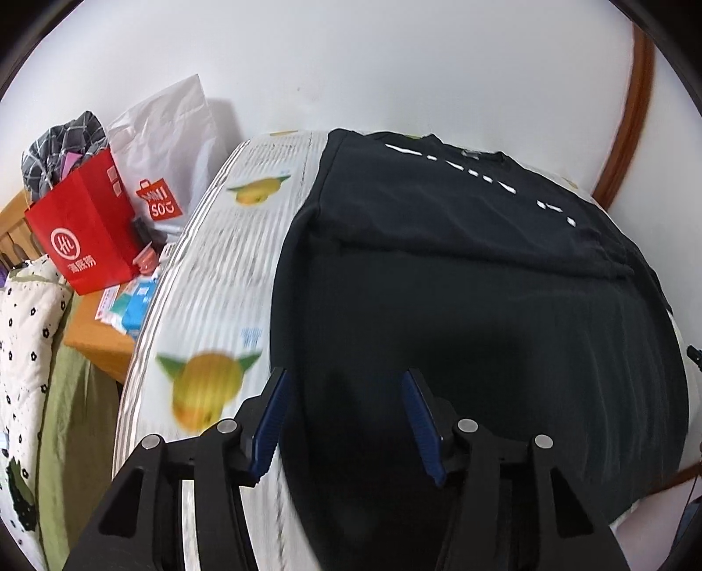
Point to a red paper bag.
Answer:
(84, 233)

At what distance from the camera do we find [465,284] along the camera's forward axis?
212mm

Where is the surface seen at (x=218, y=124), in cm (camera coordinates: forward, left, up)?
(42.0, 27.0, 37.0)

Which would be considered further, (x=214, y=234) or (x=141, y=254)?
(x=141, y=254)

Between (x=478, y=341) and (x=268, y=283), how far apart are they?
17.7cm

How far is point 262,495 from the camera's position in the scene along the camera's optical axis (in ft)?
0.42

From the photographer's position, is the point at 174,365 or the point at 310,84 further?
the point at 310,84

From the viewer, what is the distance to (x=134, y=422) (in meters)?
0.14

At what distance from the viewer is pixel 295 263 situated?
211 millimetres

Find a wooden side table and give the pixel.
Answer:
(97, 330)

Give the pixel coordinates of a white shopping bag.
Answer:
(171, 154)

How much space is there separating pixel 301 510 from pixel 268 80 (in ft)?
1.99

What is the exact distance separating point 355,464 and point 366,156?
1.156ft

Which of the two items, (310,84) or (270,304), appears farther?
(310,84)

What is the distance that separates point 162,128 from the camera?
30.4 centimetres

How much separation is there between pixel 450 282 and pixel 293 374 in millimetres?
143

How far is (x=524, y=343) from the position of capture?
7.11 inches

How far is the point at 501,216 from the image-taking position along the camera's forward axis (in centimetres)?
28.8

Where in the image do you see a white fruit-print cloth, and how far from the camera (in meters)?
(220, 281), 0.223 meters

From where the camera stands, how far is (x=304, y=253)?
0.22 meters

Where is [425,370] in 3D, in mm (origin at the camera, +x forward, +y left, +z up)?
(169, -51, -44)
